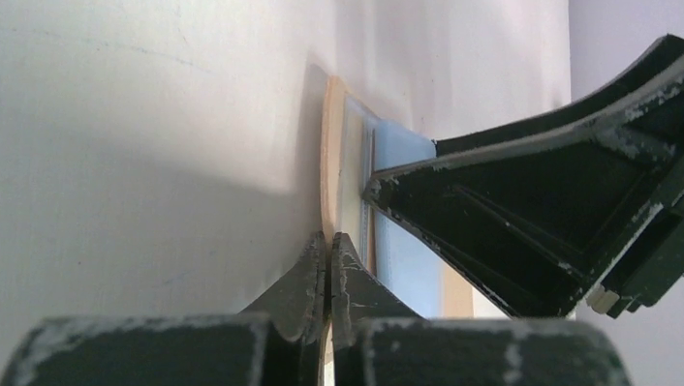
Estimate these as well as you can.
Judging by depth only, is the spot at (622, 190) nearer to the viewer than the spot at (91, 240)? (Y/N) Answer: N.
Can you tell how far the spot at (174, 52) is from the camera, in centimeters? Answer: 11.7
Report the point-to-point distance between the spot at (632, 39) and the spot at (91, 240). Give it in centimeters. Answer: 85.8
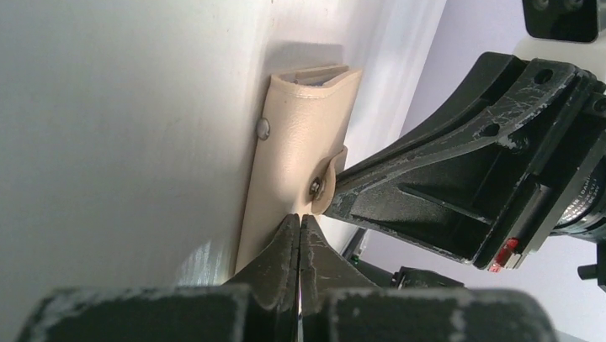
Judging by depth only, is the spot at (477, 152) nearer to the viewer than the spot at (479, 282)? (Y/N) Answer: Y.
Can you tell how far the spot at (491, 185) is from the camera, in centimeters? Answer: 17.3
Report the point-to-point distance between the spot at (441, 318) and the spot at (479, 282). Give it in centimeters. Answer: 78.5
